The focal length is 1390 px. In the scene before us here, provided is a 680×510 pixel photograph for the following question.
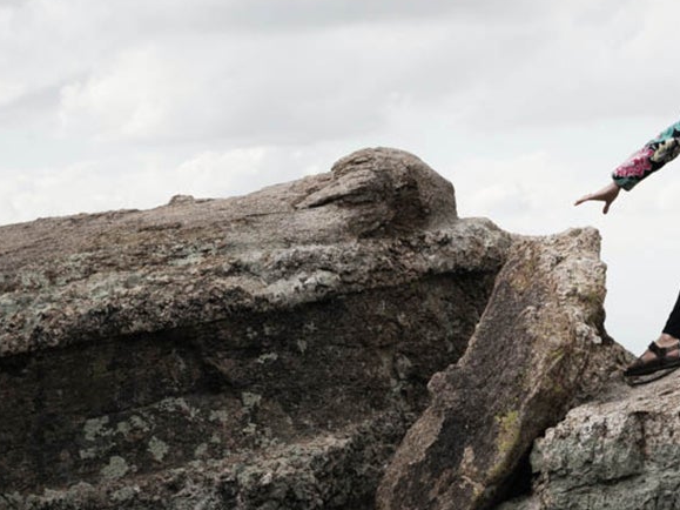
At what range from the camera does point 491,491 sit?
35.4 ft

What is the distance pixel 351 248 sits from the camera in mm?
12127

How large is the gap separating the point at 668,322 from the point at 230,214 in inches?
159

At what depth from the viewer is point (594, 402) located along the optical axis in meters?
11.1

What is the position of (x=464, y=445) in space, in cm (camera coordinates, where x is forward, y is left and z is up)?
(1112, -99, -151)

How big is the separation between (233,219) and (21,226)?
2.60 m

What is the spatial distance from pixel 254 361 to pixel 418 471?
1.64 metres

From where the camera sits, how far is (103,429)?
11.4 m

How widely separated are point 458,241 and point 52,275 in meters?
3.58

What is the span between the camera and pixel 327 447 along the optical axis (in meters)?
11.6

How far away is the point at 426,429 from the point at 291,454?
3.67 feet

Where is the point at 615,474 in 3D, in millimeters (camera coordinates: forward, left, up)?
(10334, -2052, -1634)

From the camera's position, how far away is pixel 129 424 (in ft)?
37.5

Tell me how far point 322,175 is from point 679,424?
181 inches

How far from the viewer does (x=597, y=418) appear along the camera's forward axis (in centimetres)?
1056

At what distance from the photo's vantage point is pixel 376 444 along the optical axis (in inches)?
468

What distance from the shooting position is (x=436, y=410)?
11.6m

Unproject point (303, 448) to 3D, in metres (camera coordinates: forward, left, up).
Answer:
(11.54, 0.29, -1.57)
